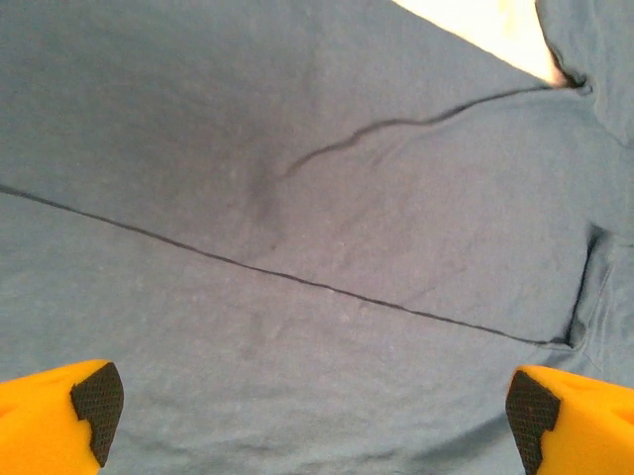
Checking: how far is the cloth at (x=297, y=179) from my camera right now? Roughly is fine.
approximately 9 inches
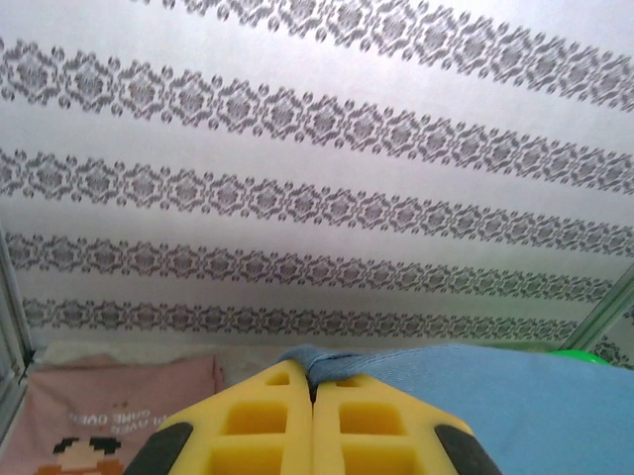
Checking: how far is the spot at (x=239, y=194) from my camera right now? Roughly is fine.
approximately 23 inches
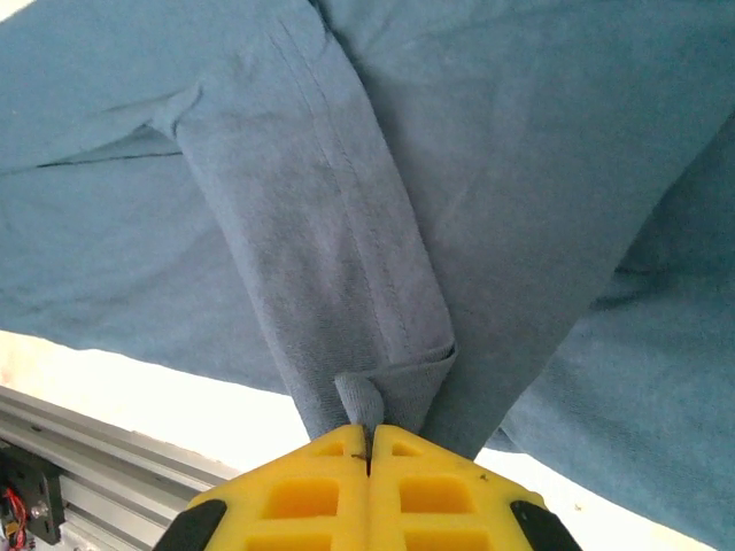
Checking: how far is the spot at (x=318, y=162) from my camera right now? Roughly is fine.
approximately 7 inches
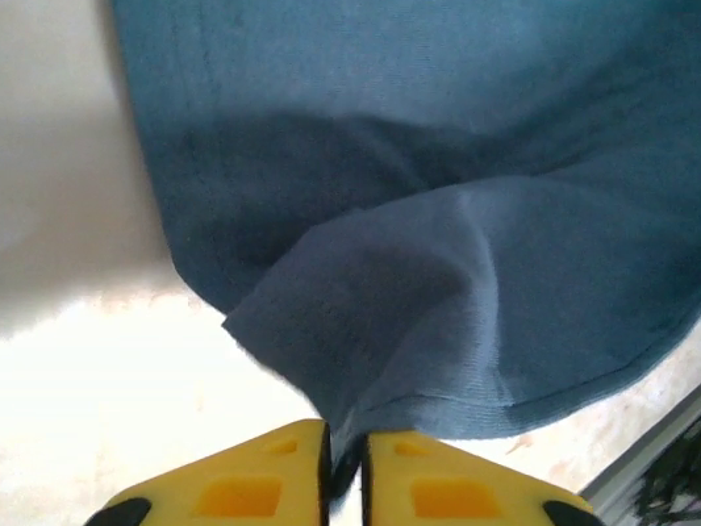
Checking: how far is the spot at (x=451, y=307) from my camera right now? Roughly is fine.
approximately 4 inches
